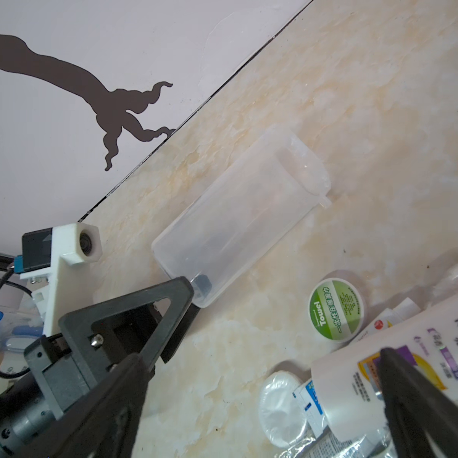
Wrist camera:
Is the green-topped tub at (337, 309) leftward or rightward of the gripper? Right
The white bottle: nearer than 15 cm to the end effector's fingertips? Return a boolean. True
What's the depth to the green-topped tub? 21.2 cm
